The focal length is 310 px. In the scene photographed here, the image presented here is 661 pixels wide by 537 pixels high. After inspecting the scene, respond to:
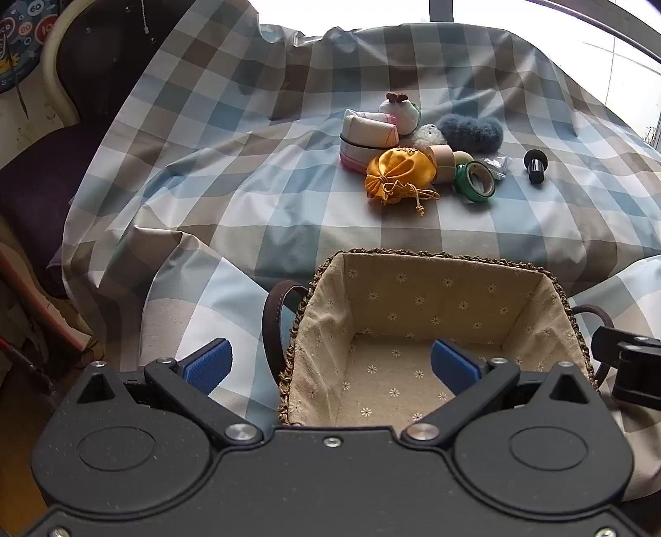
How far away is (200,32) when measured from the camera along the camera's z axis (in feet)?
1.57

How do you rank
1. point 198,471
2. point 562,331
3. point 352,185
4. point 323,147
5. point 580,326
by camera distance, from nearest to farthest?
1. point 198,471
2. point 562,331
3. point 580,326
4. point 352,185
5. point 323,147

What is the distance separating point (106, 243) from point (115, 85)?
41.5 centimetres

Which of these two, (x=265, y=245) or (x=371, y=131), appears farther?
(x=371, y=131)

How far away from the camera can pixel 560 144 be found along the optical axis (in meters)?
0.44

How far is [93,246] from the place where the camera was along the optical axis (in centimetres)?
34.1

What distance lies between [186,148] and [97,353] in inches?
26.16

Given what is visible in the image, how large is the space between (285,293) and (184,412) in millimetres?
174

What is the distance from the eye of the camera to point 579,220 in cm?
28.9

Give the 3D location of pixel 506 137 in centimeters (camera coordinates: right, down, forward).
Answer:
(30.9, -23.3, 45.0)

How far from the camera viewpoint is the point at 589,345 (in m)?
0.21

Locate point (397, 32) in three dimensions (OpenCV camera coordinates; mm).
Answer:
(141, -519, 521)

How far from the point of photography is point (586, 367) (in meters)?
0.17

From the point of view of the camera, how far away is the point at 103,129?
17.93 inches

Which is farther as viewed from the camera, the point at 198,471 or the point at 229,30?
the point at 229,30

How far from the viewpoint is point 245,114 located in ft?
1.87

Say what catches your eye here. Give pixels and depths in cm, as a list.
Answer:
- dark strap handle (275, 314): 21.9 cm
- yellow drawstring pouch (399, 174): 33.9 cm
- green tape roll (475, 182): 32.8 cm
- white plush toy (399, 114): 39.0 cm
- black knob (536, 165): 34.1 cm
- woven basket (487, 264): 26.4 cm

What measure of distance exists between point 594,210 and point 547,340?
227 millimetres
